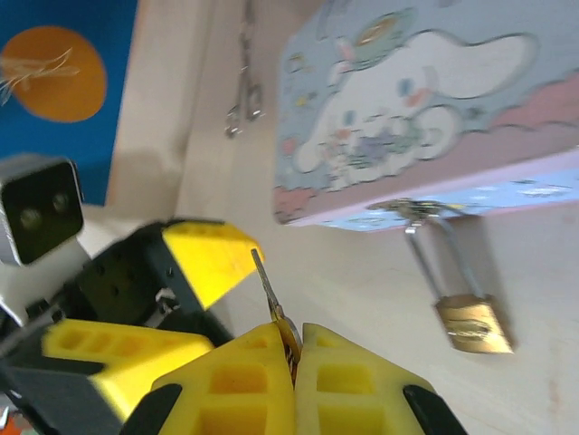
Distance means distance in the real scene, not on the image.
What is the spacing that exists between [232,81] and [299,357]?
1.781 feet

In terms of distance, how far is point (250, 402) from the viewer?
0.059 meters

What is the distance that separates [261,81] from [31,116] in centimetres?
45.6

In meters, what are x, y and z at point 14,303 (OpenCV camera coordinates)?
(-0.129, 0.040, 0.166)

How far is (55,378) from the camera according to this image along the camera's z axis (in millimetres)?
120

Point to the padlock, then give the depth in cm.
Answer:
[472, 322], 16.6 cm

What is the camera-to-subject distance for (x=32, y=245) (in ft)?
0.519

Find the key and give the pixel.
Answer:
(268, 288)

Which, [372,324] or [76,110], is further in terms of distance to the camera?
[76,110]

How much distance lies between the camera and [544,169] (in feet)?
0.352

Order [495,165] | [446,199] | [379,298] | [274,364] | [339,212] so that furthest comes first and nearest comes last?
1. [379,298]
2. [339,212]
3. [446,199]
4. [495,165]
5. [274,364]

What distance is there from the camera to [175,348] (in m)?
0.128

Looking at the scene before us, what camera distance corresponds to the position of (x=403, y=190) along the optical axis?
5.57 inches

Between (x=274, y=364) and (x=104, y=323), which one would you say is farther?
(x=104, y=323)

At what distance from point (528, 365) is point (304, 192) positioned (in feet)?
0.446

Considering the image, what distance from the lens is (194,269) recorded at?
22.0 centimetres

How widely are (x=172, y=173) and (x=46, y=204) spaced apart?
2.043 feet

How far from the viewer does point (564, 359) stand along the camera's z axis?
5.91 inches

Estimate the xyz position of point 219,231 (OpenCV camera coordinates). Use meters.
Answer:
(-0.041, 0.008, 0.216)
